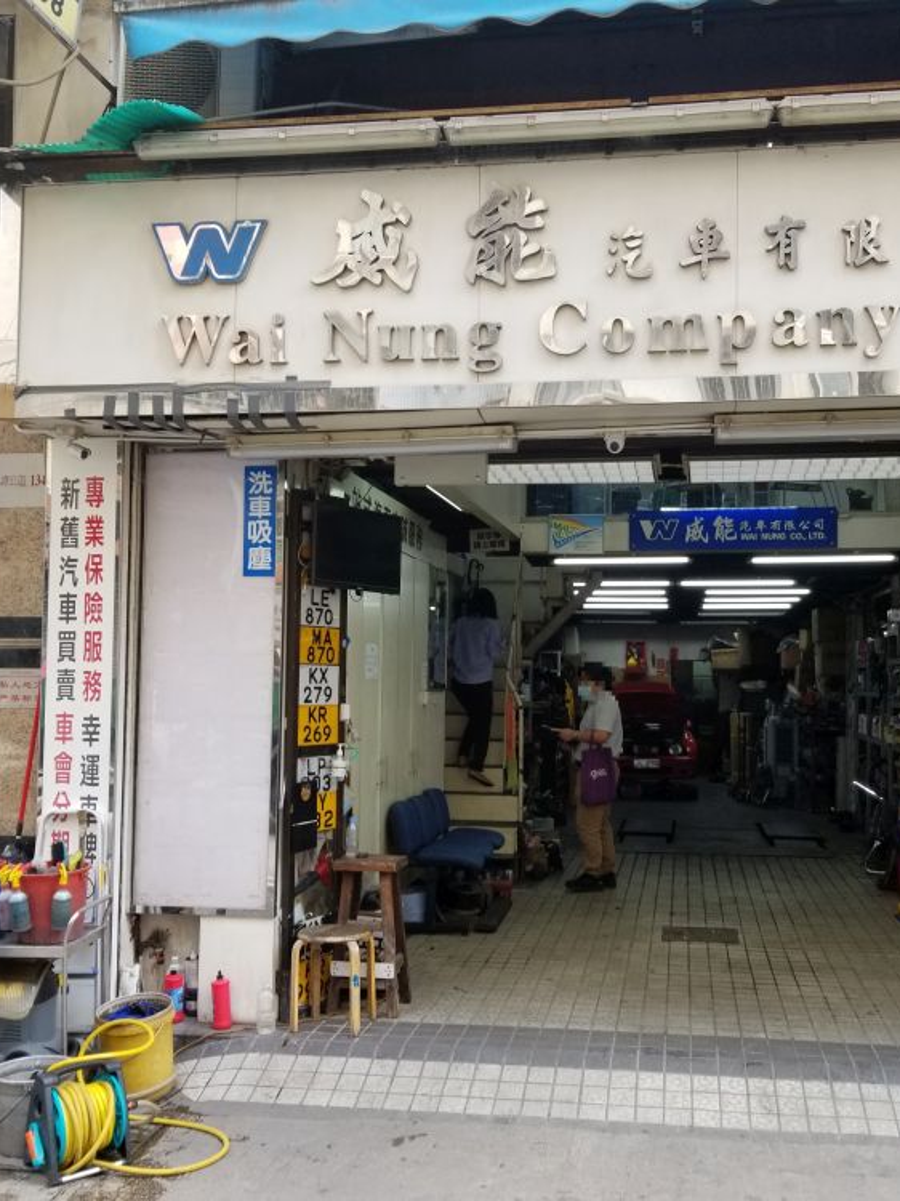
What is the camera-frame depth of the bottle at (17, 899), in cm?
485.0
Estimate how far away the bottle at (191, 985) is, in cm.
549.0
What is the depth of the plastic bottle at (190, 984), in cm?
549.0
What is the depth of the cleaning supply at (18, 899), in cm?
485.0
